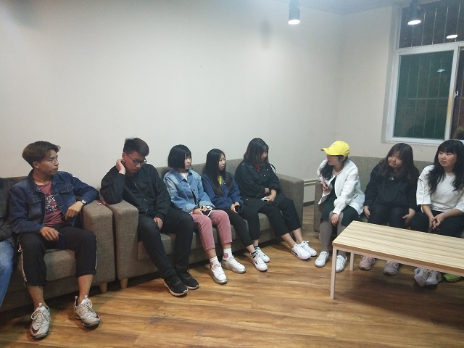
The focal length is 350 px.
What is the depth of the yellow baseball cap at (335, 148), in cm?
325.5
